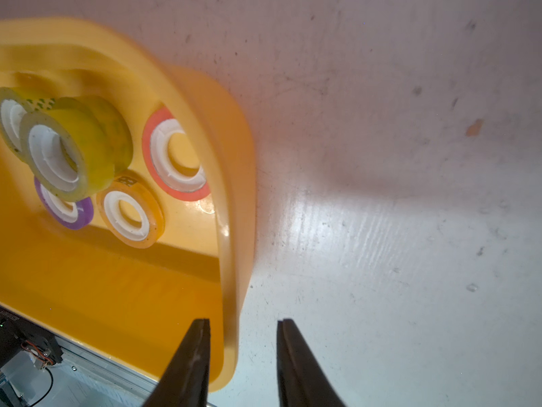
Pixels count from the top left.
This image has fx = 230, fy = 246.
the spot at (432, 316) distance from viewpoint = 14.2 cm
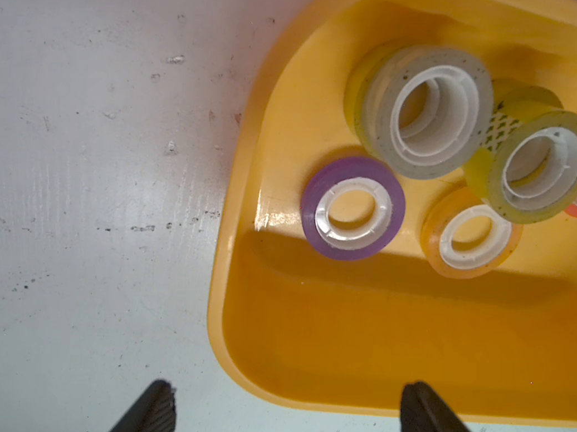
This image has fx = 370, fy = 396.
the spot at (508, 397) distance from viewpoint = 19.9 cm
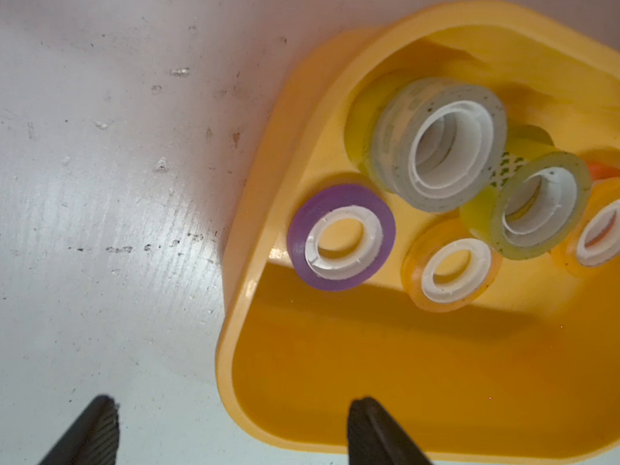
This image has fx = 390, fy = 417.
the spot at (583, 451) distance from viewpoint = 24.9 cm
